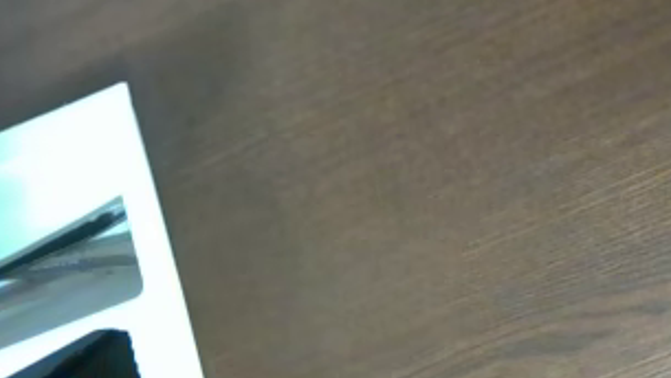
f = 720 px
How far is it from the point at column 434, row 9 over to the point at column 311, row 330? In cm, please.
Answer: About 19.9 cm.
Okay, how far behind the point at column 172, row 330 does the point at column 254, row 179 sit? In cm, please.
Answer: About 5.8 cm.
Less than 50 cm from the camera: is that where the point at column 634, row 141 is?
Answer: Yes.
how far away is the point at column 346, row 86 from the camera in this shot
In cm, please.
Answer: About 43.1 cm.
